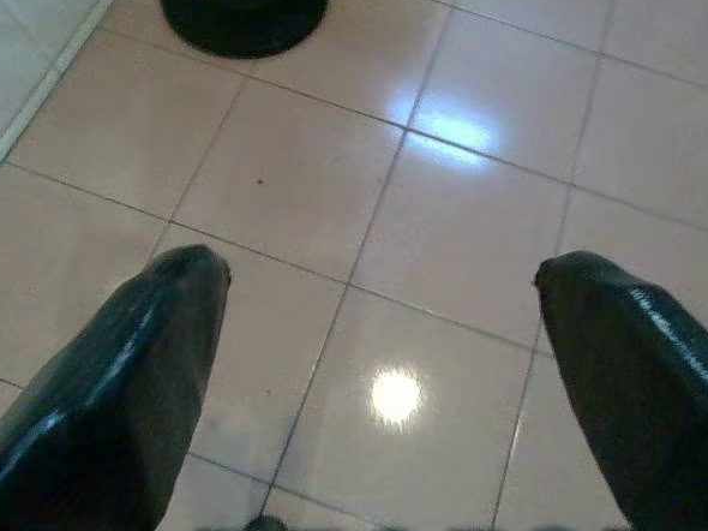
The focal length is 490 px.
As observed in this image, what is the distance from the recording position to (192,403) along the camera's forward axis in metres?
0.08

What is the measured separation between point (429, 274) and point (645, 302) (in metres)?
0.70

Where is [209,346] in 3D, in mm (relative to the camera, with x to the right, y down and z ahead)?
(-27, 15, 91)

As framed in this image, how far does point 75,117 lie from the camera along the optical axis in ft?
2.72

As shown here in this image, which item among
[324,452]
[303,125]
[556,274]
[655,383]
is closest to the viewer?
[655,383]

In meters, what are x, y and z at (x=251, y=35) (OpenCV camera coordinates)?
(-0.184, -0.412, 0.865)

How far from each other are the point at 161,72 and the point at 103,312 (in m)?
0.91

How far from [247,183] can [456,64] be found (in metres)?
0.43

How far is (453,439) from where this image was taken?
2.276ft

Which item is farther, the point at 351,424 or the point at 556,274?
the point at 351,424

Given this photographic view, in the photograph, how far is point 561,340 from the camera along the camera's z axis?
9.1cm

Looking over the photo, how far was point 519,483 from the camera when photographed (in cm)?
67.6

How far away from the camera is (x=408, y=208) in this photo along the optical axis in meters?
0.80

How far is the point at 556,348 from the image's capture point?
9.4cm

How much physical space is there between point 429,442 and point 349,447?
4.43 inches

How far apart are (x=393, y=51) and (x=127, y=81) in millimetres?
474

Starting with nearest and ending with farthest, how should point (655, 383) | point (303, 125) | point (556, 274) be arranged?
point (655, 383), point (556, 274), point (303, 125)

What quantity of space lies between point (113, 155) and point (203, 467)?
1.705 feet

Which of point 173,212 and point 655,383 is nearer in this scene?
point 655,383

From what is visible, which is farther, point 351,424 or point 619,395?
point 351,424

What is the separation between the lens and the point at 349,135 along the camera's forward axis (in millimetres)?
834

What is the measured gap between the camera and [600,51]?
0.88 meters

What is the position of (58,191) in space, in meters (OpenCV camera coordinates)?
(-0.479, -0.120, 0.792)
